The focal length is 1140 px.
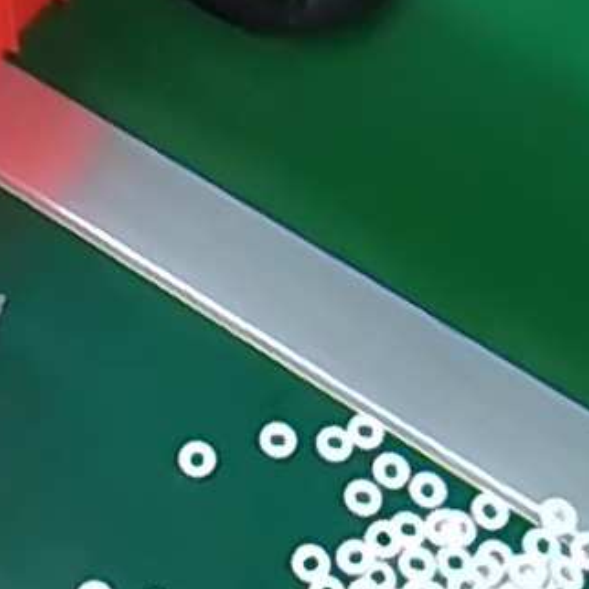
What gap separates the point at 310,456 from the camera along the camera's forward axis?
338 mm

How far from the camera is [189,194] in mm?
405

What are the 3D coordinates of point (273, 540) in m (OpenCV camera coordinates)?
(-0.006, 0.070, 0.325)

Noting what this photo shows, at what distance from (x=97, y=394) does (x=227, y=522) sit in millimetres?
54

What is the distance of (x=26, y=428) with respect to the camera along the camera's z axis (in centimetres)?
33.0

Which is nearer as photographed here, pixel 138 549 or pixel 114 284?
pixel 138 549

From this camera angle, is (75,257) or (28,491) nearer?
(28,491)

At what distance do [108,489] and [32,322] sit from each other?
0.06 metres

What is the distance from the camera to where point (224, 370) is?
348mm

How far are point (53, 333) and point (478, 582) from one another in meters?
0.14

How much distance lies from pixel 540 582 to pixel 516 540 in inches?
0.51

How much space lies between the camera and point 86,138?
0.40 meters

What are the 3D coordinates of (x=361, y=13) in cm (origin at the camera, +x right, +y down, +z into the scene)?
(2.5, -10.4, 42.7)

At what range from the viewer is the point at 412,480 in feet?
1.11

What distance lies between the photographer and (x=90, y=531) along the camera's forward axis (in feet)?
1.05

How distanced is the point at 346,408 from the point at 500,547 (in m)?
0.06

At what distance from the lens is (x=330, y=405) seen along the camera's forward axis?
0.35 m

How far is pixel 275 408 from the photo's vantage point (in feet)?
1.13

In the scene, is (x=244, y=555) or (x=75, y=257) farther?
(x=75, y=257)

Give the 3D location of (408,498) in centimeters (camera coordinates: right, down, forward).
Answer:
(3.3, 5.9, 33.6)
